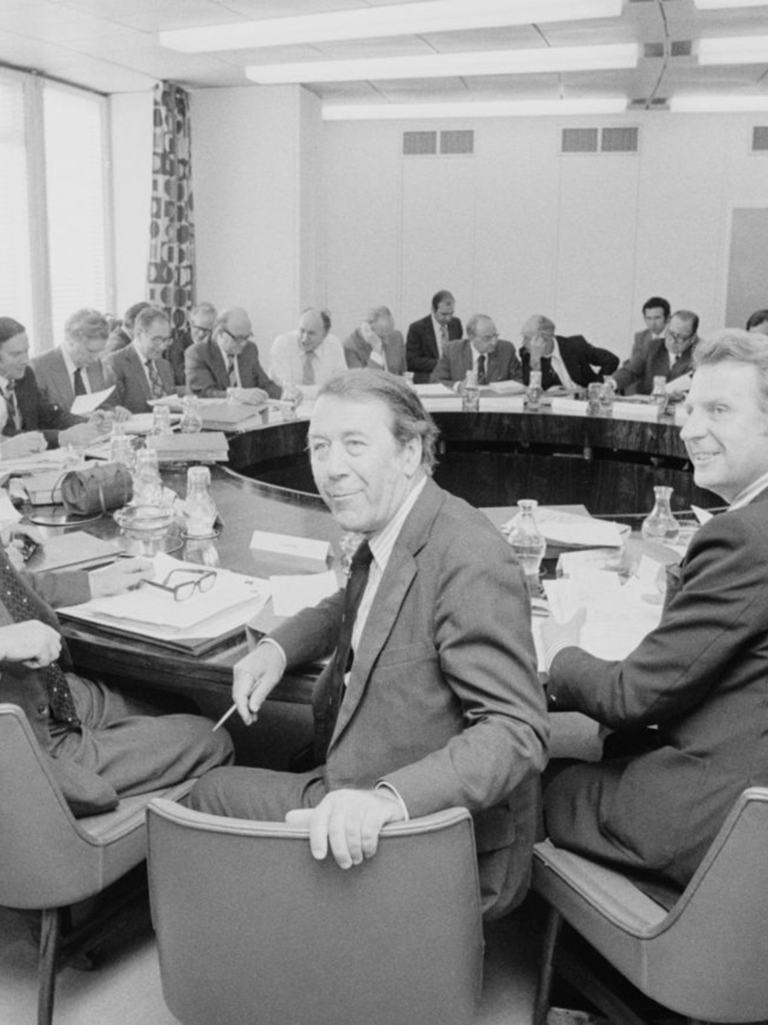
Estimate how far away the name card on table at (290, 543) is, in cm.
276.8
